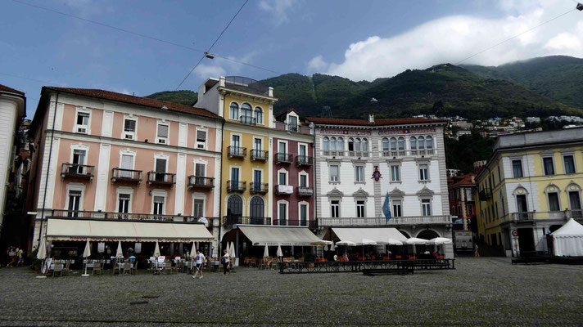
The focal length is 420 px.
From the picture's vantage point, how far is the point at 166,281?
63.7ft

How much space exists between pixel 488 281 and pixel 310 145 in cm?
2435

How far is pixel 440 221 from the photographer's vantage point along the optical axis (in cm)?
3850

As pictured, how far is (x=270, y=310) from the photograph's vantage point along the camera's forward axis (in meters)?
10.8

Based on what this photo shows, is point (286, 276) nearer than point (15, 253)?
Yes

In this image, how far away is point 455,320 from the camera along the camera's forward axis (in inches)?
365

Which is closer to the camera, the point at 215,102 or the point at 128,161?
the point at 128,161

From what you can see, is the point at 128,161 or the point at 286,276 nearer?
the point at 286,276

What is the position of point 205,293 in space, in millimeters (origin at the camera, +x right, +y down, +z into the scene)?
(-2965, 4483, 14445)

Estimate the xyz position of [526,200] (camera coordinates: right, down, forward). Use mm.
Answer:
(21933, 3483, 39344)

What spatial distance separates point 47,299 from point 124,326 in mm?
5539

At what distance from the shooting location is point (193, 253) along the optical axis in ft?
86.4

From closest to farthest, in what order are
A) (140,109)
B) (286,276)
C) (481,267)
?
(286,276) < (481,267) < (140,109)

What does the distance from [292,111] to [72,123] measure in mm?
19336

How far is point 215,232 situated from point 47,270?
45.4 ft

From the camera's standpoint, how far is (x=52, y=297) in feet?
43.4

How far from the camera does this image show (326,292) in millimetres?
14641

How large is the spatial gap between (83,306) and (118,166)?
21.2 meters

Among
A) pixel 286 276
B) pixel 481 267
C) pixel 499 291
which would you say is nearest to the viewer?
pixel 499 291

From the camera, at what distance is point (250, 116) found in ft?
125

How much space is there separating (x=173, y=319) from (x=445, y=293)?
9100mm

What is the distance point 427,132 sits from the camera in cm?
4069

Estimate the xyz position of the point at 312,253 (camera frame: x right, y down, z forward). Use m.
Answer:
(1.91, 8.20, 38.50)
